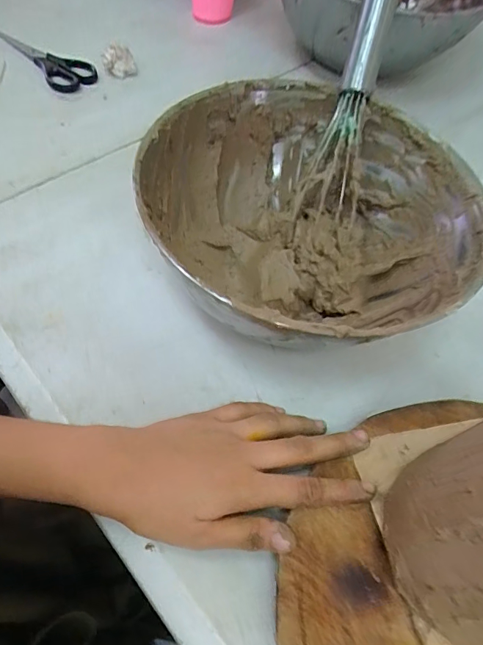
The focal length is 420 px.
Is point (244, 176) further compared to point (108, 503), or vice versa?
point (244, 176)

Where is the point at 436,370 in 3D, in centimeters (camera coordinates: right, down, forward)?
(15.3, 4.4, 37.1)

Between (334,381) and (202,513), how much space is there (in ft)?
0.515

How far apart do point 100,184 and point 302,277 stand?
223 mm

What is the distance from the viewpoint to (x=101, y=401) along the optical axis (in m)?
0.293

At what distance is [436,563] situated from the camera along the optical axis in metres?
0.208

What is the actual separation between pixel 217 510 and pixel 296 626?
77mm

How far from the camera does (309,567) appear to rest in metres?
0.243

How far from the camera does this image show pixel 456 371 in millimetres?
375

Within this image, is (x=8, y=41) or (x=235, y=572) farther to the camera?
(x=8, y=41)

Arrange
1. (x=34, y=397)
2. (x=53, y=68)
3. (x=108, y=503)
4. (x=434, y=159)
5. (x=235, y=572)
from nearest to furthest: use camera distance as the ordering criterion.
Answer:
(x=108, y=503) < (x=235, y=572) < (x=34, y=397) < (x=434, y=159) < (x=53, y=68)

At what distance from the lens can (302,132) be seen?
40.9cm

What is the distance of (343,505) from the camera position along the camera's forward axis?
0.267m

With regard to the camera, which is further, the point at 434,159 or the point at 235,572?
the point at 434,159

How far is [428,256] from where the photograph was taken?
14.28 inches

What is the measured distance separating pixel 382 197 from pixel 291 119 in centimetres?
10.3

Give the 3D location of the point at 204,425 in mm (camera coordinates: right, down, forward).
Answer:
(-26, 70, 270)

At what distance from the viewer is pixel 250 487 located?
0.245 m

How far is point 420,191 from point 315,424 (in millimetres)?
210

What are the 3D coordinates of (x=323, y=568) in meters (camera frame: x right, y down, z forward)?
(0.048, 0.149, 0.244)

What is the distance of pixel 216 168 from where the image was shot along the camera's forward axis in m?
0.396

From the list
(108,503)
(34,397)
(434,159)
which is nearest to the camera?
(108,503)

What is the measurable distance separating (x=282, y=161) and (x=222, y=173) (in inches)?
2.21
